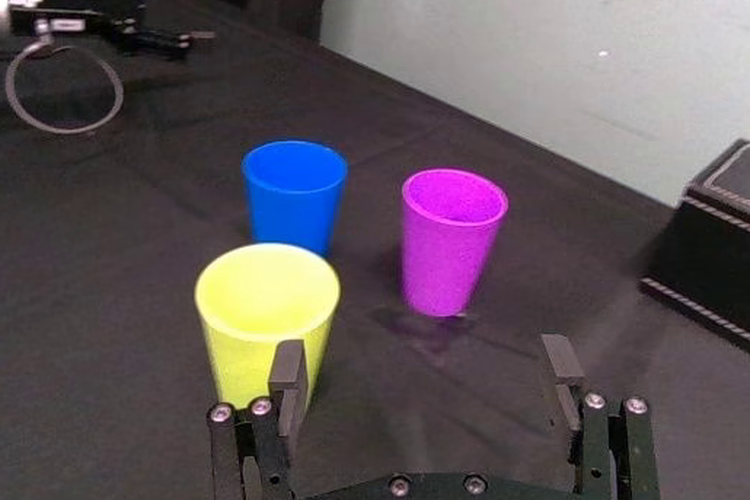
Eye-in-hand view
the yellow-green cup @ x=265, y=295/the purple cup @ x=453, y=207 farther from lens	the purple cup
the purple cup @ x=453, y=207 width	5 cm
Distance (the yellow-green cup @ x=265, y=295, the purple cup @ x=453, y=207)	15 cm
